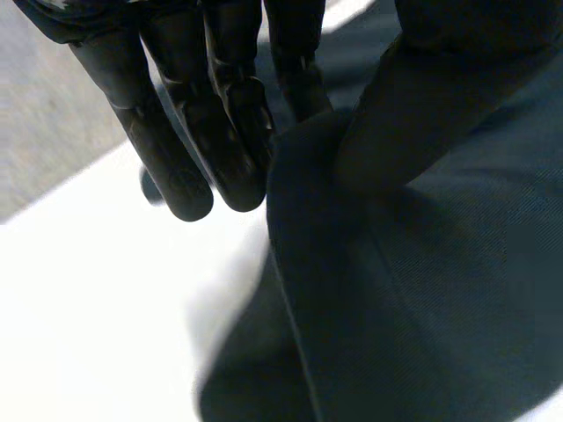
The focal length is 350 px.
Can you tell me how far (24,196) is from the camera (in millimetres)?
511

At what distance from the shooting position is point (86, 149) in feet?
1.77

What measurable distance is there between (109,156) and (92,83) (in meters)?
0.11

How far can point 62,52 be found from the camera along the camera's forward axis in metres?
0.49

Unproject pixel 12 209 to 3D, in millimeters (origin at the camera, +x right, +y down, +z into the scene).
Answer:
(-399, -6, 507)

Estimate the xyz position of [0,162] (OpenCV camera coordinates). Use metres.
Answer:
(-0.399, -0.073, 0.485)

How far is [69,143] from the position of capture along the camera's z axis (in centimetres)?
52.6

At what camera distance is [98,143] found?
21.60 inches

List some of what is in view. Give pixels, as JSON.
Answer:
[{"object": "shorts", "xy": [421, 291]}]

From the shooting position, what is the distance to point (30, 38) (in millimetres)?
466

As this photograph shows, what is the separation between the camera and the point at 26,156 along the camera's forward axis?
50.0cm

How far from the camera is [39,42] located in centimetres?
47.2
